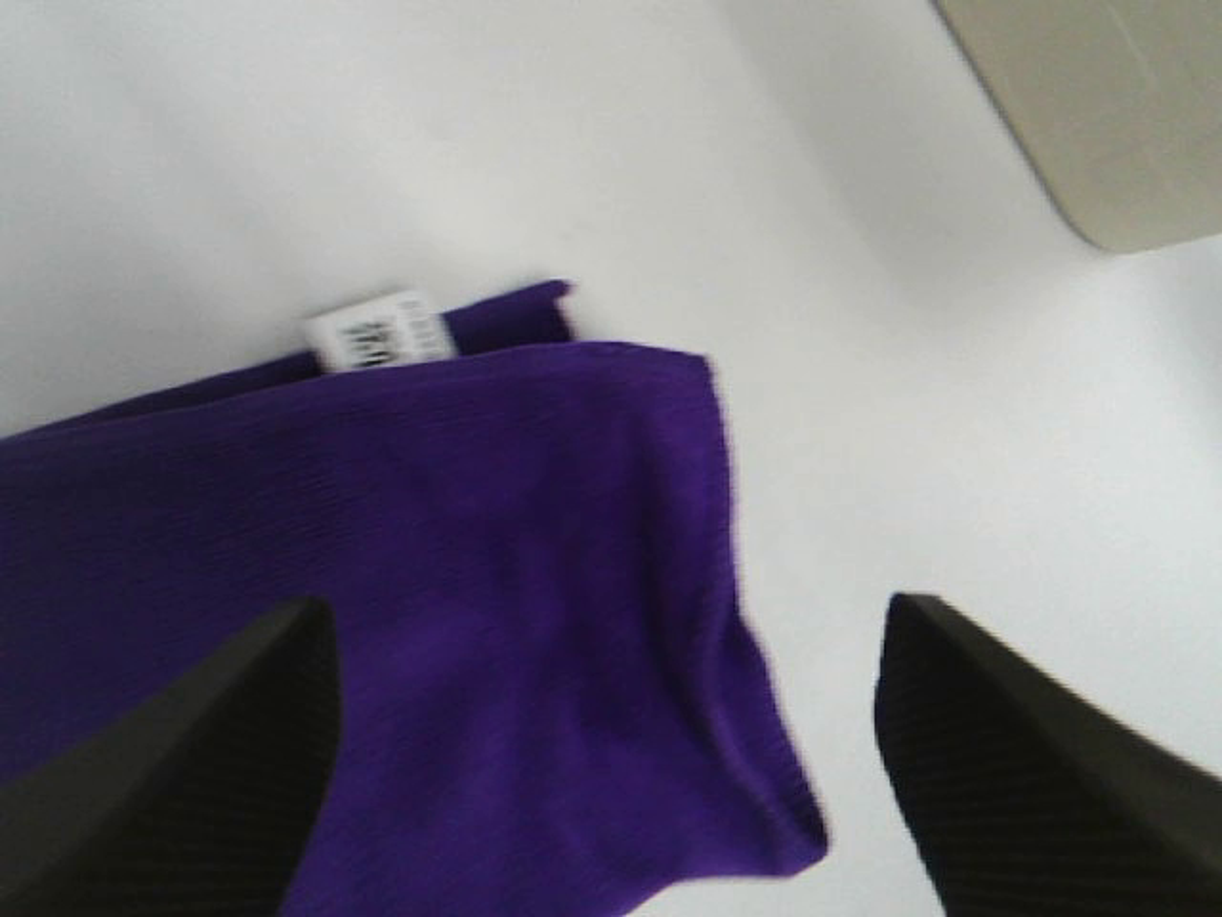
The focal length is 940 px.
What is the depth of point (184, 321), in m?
0.19
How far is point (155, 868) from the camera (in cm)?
7.5
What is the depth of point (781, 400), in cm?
26.1
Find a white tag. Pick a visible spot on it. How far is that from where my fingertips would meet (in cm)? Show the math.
Where the fingertips would meet: pixel (606, 664), depth ≈ 12.1 cm
White tag: pixel (377, 335), depth ≈ 20.6 cm
Ahead = object depth − fingertip depth = 20.6 − 12.1 = 8.5 cm
Right of the fingertips ≈ -5.0 cm
Down from the fingertips ≈ -5.0 cm
Total distance = √(ahead² + right² + down²) = √(8.5² + (-5.0)² + (-5.0)²) = 11.1 cm
